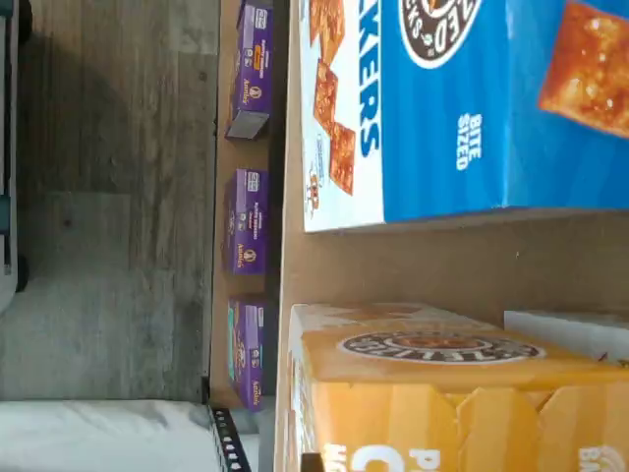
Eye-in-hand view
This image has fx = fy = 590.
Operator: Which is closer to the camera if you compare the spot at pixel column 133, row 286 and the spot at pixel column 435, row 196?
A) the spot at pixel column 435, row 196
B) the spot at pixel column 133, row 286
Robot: A
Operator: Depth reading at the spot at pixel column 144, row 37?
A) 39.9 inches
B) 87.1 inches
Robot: A
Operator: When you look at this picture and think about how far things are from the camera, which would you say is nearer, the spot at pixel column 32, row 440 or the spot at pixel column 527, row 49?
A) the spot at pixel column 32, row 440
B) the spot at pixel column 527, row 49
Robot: B
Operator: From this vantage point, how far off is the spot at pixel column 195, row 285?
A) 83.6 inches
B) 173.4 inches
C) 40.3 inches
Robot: C
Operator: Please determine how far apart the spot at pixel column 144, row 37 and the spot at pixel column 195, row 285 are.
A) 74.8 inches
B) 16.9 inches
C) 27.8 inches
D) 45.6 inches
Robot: B
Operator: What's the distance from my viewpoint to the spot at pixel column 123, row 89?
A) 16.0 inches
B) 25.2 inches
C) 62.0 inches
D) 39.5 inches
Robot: D
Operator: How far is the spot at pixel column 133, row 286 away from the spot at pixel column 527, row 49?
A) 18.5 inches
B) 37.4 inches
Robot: B
